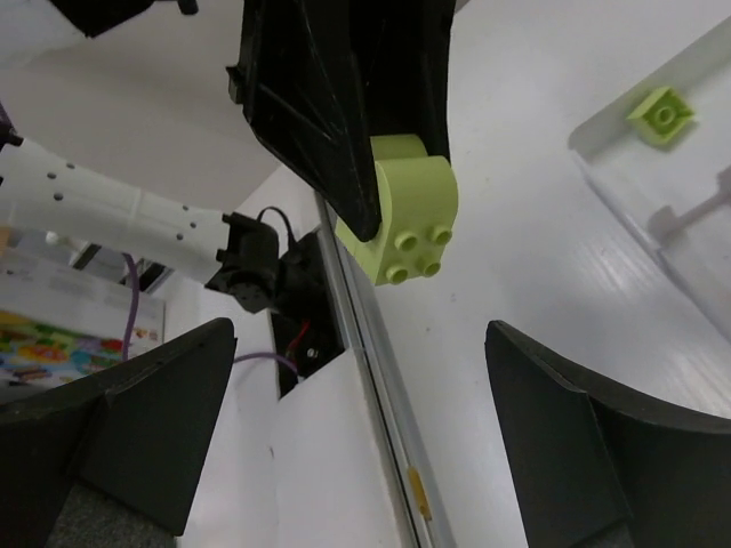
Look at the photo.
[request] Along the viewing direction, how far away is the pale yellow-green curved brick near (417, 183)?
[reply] Approx. 167 millimetres
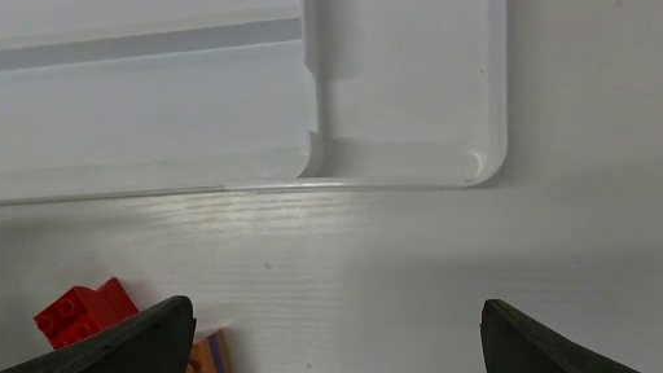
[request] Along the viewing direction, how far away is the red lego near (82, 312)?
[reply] Approx. 270 millimetres
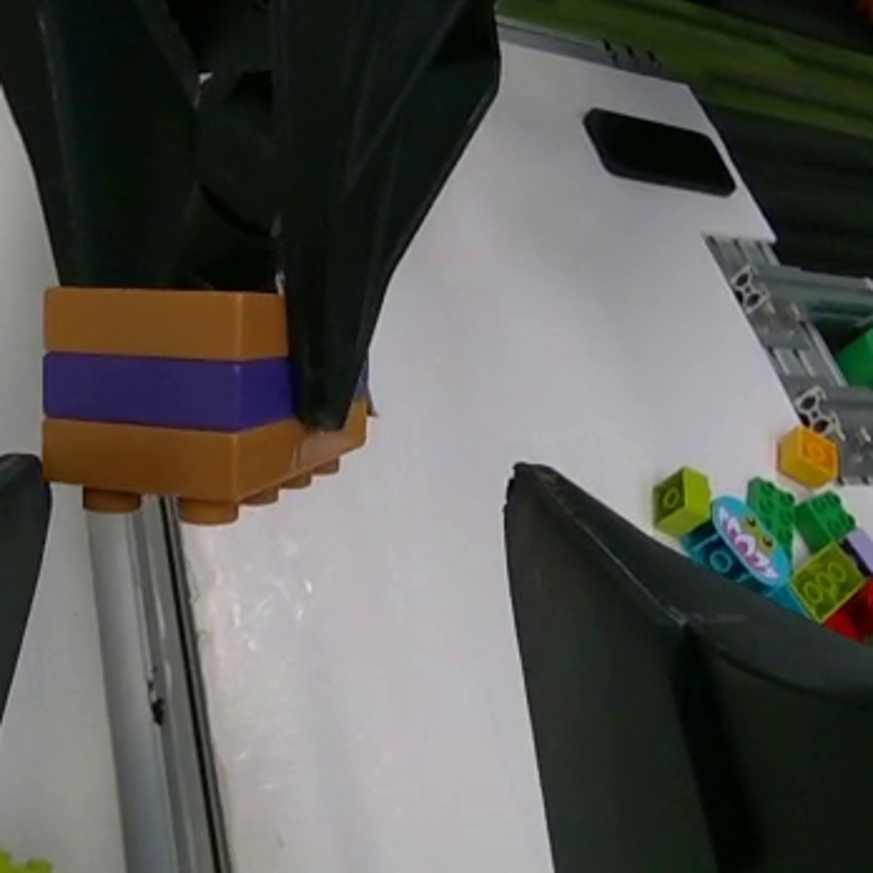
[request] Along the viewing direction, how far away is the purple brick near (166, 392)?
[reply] Approx. 140 millimetres
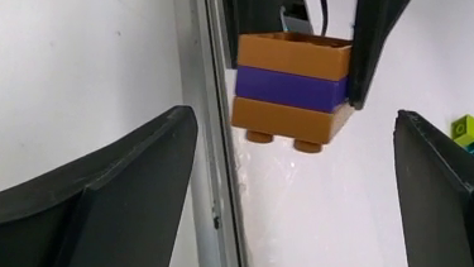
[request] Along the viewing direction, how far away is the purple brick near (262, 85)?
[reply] Approx. 153 millimetres
